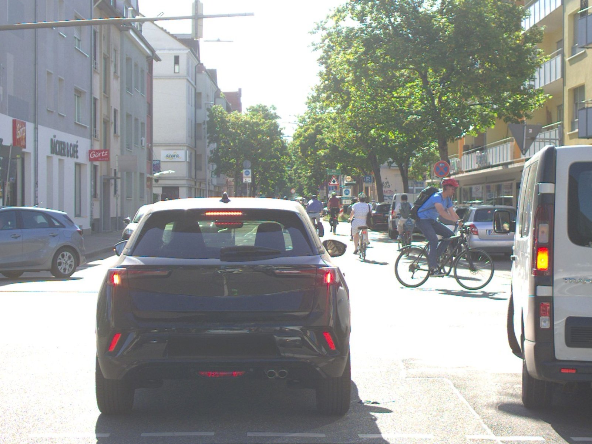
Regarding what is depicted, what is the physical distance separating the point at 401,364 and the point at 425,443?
3.74 metres

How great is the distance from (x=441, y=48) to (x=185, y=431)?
34707 mm

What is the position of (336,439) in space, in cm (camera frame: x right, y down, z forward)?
(26, 139, 820)

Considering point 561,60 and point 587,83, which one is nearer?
point 587,83

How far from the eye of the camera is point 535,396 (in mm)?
9081

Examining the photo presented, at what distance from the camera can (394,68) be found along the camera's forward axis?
43.0 meters

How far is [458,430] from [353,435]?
0.75 meters

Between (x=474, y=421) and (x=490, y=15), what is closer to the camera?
(x=474, y=421)

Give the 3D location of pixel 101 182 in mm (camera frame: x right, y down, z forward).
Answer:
(-7854, -1562, 51216)

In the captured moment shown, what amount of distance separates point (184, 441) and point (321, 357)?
104cm

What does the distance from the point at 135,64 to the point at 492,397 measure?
177ft

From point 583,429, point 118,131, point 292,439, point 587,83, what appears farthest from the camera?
point 118,131

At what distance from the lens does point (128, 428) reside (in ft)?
27.9

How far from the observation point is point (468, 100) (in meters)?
46.0

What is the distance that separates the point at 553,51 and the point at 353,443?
130 ft

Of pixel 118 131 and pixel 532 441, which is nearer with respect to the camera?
pixel 532 441

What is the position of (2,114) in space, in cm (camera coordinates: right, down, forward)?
(-817, -297, 3521)

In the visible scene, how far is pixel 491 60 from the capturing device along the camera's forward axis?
146 ft

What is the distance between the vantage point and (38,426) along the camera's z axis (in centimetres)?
851

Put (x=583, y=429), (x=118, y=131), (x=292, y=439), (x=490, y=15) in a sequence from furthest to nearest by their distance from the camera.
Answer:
(x=118, y=131), (x=490, y=15), (x=583, y=429), (x=292, y=439)

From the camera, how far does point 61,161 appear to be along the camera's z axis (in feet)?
143

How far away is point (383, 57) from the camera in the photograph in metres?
43.3

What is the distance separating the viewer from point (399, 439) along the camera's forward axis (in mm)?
8186
